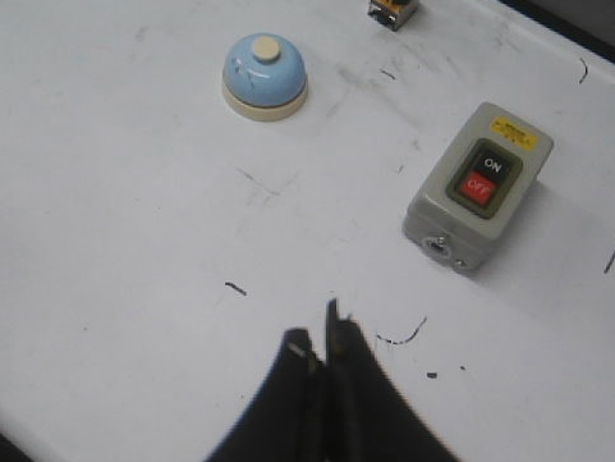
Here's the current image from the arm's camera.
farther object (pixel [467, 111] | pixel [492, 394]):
Pixel [467, 111]
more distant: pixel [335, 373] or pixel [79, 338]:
Pixel [79, 338]
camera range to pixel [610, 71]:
511 millimetres
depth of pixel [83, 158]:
421 millimetres
